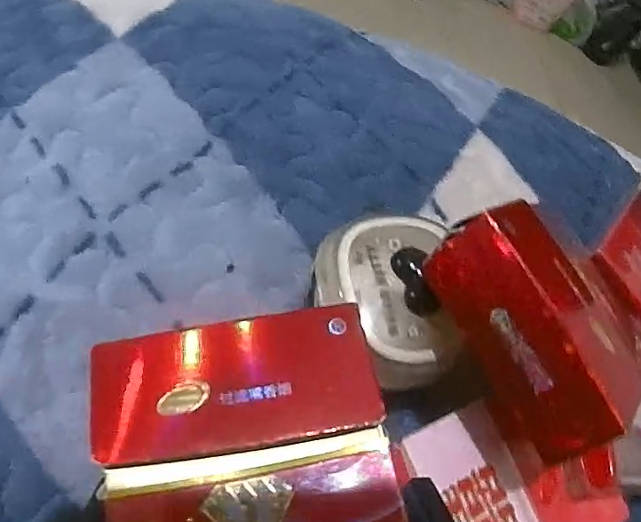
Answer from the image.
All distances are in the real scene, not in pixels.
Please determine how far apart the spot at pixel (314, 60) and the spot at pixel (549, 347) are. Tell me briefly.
It comes to 6 inches.
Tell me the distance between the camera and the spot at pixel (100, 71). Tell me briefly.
Roughly 7 inches from the viewpoint.
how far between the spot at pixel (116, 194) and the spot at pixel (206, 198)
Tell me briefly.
Looks like 1 inch.
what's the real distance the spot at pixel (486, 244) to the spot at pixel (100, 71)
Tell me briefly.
I get 6 inches.
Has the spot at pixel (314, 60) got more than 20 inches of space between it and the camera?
no
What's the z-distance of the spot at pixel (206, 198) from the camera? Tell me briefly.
Somewhere near 6 inches.
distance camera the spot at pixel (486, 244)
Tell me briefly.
4 inches.
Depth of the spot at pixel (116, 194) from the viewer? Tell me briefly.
I'd say 6 inches.
